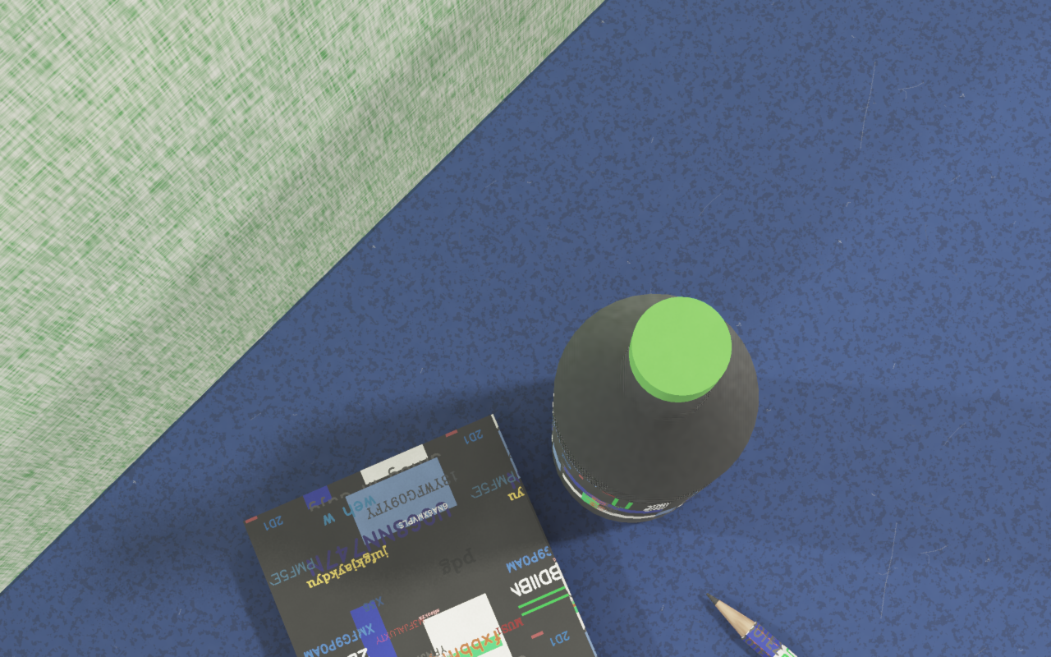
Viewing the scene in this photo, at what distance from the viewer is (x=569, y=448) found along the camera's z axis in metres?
0.601

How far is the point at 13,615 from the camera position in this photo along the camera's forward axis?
777 mm

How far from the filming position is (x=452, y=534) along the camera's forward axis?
2.489 feet

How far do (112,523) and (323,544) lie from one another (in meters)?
0.107

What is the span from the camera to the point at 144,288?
108.6 centimetres

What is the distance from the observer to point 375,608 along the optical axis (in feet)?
2.472

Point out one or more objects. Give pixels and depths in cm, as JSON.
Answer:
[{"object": "bottle", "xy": [650, 406], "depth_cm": 52.8}]

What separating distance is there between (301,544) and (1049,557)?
35.4cm

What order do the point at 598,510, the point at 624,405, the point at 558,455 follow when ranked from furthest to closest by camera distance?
the point at 598,510
the point at 558,455
the point at 624,405

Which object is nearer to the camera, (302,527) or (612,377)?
(612,377)

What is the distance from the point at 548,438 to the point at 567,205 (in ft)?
0.379

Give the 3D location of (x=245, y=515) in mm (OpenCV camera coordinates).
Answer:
(-134, 90, 784)

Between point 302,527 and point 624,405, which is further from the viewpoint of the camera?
point 302,527

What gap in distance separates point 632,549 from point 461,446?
96 mm

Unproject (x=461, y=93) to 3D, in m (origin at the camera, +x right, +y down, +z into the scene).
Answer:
(-0.052, -0.191, 1.327)

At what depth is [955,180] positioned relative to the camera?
807 millimetres

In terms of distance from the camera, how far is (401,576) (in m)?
0.756

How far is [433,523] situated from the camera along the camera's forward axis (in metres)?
0.760
